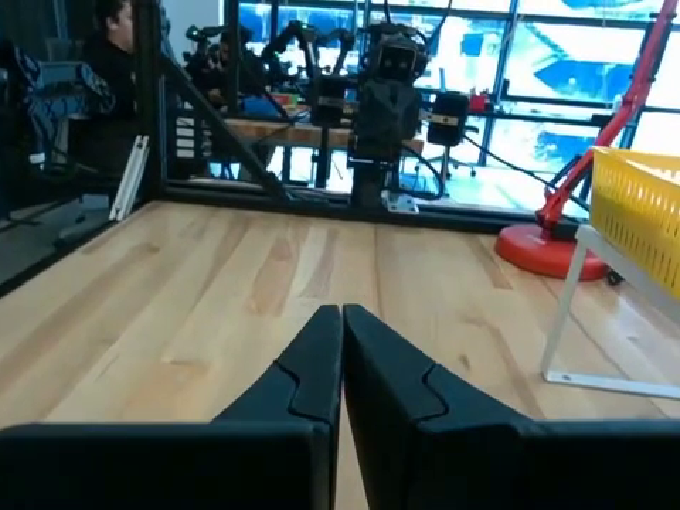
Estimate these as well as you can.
- After going 5 cm forward, am I still short of the small yellow slotted plastic basket near 675,204? Reply YES or NO.
- YES
- How far left or right should I steer the arm to line up with the small yellow slotted plastic basket near 675,204?
- Estimate: 17.0 cm to the right.
